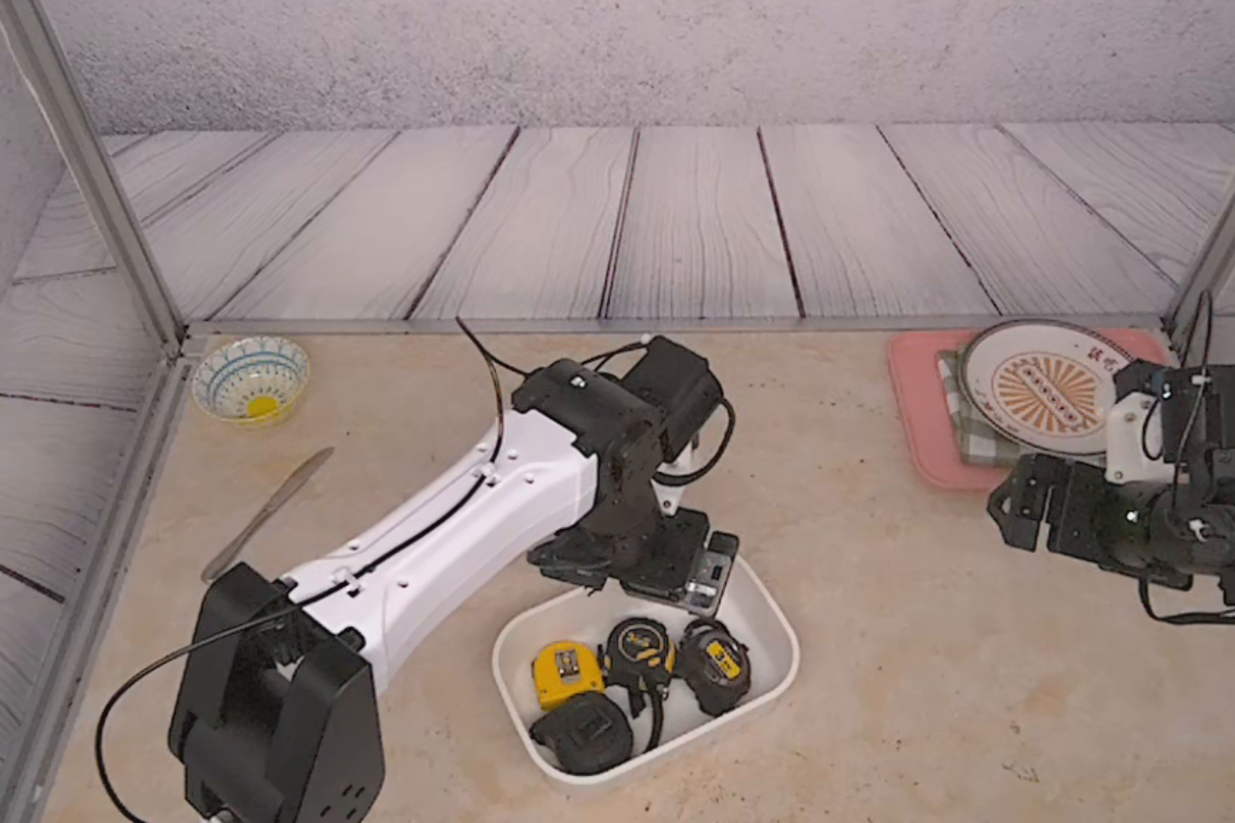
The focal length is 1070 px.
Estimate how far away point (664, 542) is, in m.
0.760
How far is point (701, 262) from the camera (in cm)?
121.0
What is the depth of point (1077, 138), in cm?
109.7
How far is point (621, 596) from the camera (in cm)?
95.2
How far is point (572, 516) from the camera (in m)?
0.610
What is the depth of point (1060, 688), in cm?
94.6
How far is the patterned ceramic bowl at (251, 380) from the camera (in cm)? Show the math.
Physical size ~ 13.0 cm
Edge pixels: (188, 380), (314, 380)
Size in pixels = 314 - 188 = 126 px
Distance = focal length * physical size / size in pixels = 1070 * 13.0 / 126 = 110.4 cm
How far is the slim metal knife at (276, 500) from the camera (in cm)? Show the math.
Physical size ~ 15.2 cm
Edge pixels: (225, 552), (328, 448)
Size in pixels = sqrt((328 - 225)**2 + (552 - 448)**2) = 146 px
Distance = focal length * physical size / size in pixels = 1070 * 15.2 / 146 = 111.4 cm
